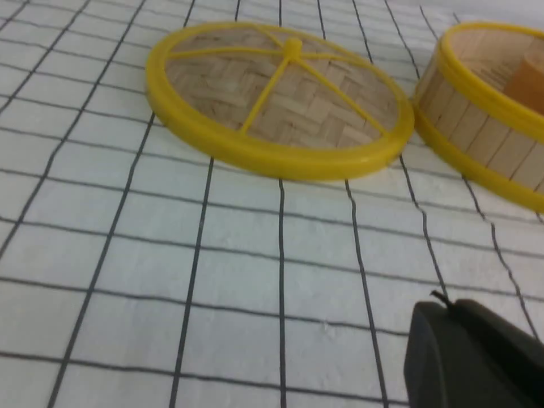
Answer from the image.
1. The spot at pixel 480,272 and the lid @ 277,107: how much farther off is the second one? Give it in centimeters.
4.9 centimetres.
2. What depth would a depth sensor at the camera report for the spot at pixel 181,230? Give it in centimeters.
28.8 centimetres.
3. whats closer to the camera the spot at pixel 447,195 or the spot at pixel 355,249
The spot at pixel 355,249.
